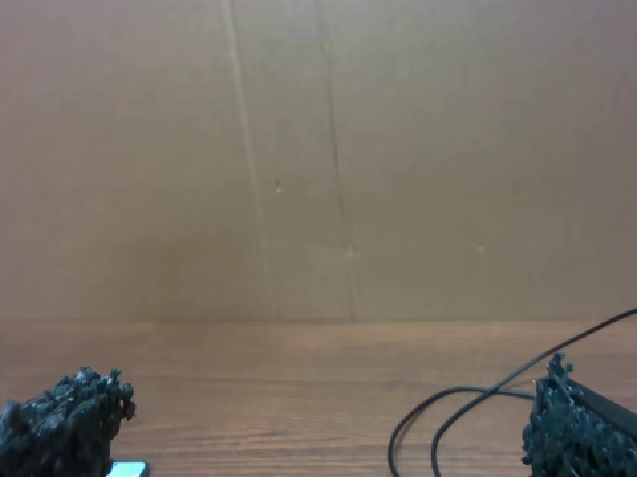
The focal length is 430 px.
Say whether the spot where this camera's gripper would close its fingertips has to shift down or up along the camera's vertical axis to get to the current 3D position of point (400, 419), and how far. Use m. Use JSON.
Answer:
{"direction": "down", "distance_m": 0.161}

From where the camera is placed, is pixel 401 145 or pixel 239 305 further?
pixel 239 305

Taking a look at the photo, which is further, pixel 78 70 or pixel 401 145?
pixel 78 70

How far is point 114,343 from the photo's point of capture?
74.6cm

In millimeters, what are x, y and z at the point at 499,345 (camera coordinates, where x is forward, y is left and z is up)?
(568, -242, -143)

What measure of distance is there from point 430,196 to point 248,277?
32.9 cm

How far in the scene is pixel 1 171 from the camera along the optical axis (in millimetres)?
821

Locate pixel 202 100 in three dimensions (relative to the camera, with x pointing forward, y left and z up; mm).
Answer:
(664, 177, 213)

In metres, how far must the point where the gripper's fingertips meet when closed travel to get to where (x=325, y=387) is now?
0.468

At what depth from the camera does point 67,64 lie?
0.712m

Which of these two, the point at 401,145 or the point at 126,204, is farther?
the point at 126,204

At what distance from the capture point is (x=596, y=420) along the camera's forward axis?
7.2 cm

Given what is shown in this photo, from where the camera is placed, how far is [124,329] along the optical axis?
802 millimetres

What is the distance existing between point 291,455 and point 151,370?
299 millimetres

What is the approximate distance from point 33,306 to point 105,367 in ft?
1.152

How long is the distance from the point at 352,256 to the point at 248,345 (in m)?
0.212

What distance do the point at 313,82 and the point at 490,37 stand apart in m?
0.238

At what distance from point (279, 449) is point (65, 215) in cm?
61.9

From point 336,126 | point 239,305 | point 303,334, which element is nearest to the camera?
point 336,126

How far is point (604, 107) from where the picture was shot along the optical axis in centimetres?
52.0

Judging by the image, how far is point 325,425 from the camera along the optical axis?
18.58 inches

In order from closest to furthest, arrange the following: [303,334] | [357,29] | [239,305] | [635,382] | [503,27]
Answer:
[635,382]
[503,27]
[357,29]
[303,334]
[239,305]

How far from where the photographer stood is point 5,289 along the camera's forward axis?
2.988 ft

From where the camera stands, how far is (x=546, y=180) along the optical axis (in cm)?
56.3

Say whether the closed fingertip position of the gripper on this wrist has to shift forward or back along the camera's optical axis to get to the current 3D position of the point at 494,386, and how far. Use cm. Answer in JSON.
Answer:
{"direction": "forward", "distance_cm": 38.9}

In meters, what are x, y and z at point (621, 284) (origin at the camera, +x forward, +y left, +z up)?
(0.573, -0.414, -0.062)

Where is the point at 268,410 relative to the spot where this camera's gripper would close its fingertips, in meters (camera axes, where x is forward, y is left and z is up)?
(0.417, 0.061, -0.169)
